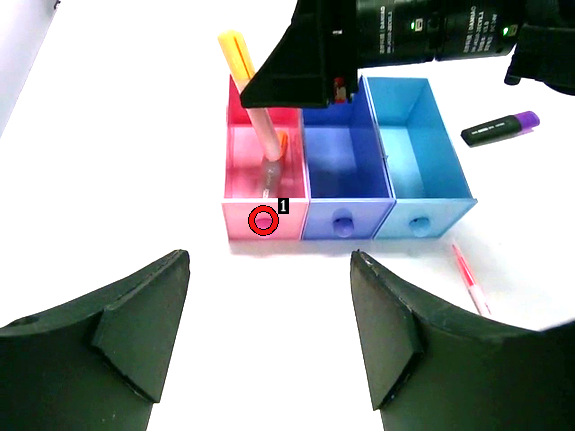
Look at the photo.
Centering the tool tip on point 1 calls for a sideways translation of 0.011 m left.
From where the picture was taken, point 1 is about 0.321 m away.
